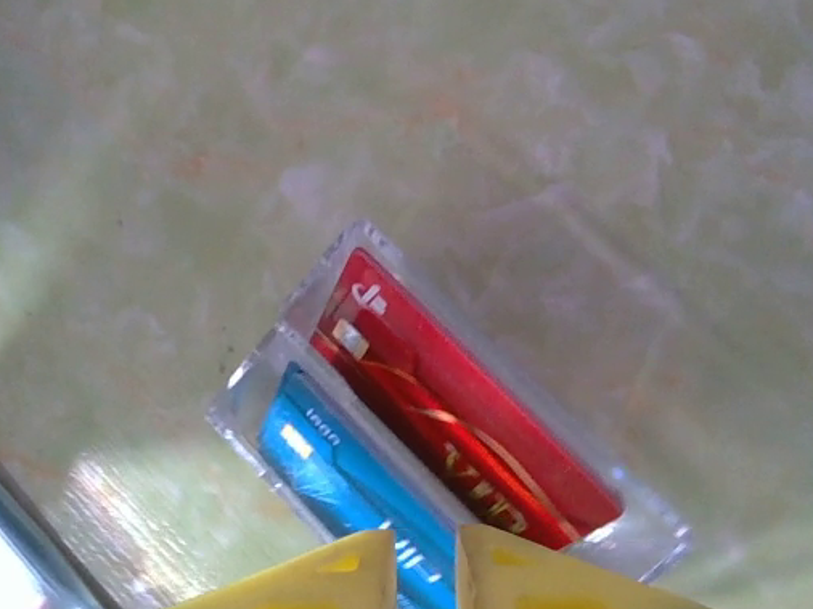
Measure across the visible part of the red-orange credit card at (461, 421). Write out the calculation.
Real size ~ 8.5 cm
Endpoints: (333, 293), (579, 539)
Apparent size = sqrt((579 - 333)**2 + (539 - 293)**2) = 348 px
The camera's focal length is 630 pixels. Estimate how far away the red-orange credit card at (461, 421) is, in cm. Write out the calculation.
Distance = focal length * real size / apparent size = 630 * 8.5 / 348 = 15.4 cm
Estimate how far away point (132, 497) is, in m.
0.215
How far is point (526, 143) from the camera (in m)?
0.207
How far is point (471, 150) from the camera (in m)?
0.209
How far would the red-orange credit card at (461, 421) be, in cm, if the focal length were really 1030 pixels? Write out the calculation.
Distance = focal length * real size / apparent size = 1030 * 8.5 / 348 = 25.2 cm
